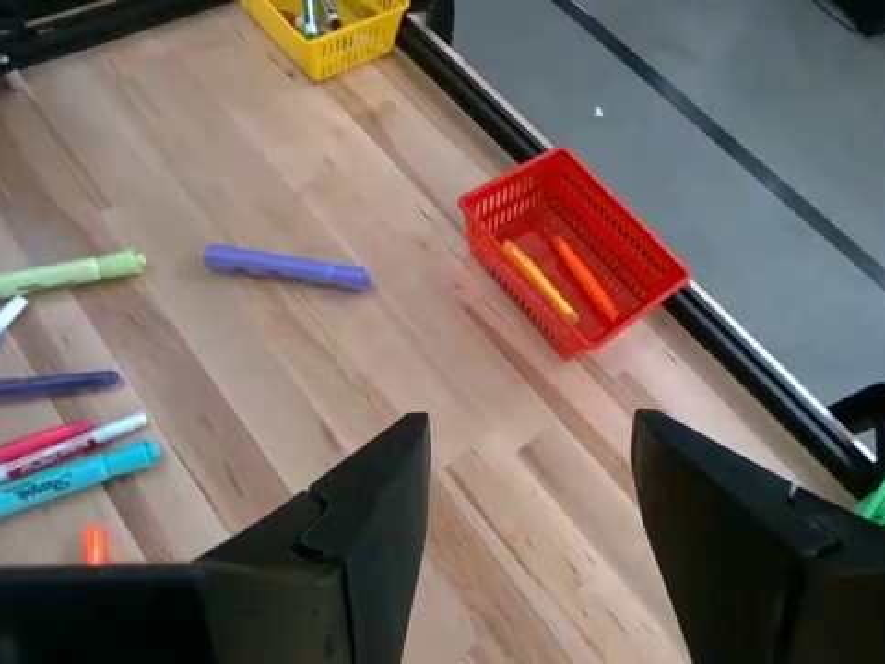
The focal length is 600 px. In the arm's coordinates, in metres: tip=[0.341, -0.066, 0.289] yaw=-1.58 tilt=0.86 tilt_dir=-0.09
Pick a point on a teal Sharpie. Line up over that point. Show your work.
Teal Sharpie: at (37, 493)
Spot straight below the gripper: (450, 592)
Gap right in the picture ≈ -0.248 m
Gap up in the picture ≈ 0.046 m
Picture right, in the arm's axes = (cos(yaw), sin(yaw)) = (cos(-1.58), sin(-1.58)) = (-0.009, -1.000)
Picture up, in the arm's axes = (-sin(yaw), cos(yaw)) = (1.000, -0.009)
Move = gap right × picture right + gap up × picture up = -0.248 × (-0.009, -1.000) + 0.046 × (1.000, -0.009) = (0.048, 0.248) m
Target = tip + move = (0.341, -0.066) + (0.048, 0.248) = (0.389, 0.182) m
Distance to move = √(0.048² + 0.248²) = 0.253 m
Already lined up (within 0.02 m)? 0.253 ≥ 0.02, so no
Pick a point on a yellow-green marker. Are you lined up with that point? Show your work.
Yellow-green marker: at (43, 277)
Spot straight below the gripper: (450, 592)
Gap right in the picture ≈ -0.292 m
Gap up in the picture ≈ 0.192 m
Picture right, in the arm's axes = (cos(yaw), sin(yaw)) = (cos(-1.58), sin(-1.58)) = (-0.009, -1.000)
Picture up, in the arm's axes = (-sin(yaw), cos(yaw)) = (1.000, -0.009)
Move = gap right × picture right + gap up × picture up = -0.292 × (-0.009, -1.000) + 0.192 × (1.000, -0.009) = (0.195, 0.290) m
Target = tip + move = (0.341, -0.066) + (0.195, 0.290) = (0.536, 0.224) m
Distance to move = √(0.195² + 0.290²) = 0.349 m
Lined up (within 0.02 m)? 0.349 ≥ 0.02, so no
